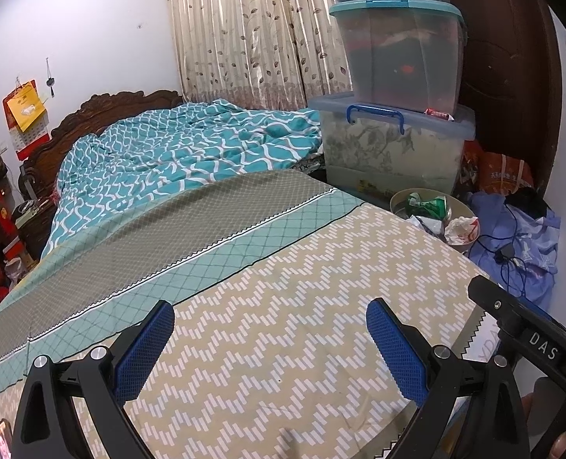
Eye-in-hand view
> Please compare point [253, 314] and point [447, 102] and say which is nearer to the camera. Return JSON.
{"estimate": "point [253, 314]"}
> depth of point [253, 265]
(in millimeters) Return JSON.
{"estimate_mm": 349}
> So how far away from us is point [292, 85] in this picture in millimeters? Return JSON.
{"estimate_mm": 1335}
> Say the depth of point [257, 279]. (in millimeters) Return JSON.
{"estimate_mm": 325}
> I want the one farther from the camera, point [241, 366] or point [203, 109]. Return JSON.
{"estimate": "point [203, 109]"}
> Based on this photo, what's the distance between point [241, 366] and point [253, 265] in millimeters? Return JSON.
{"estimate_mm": 157}
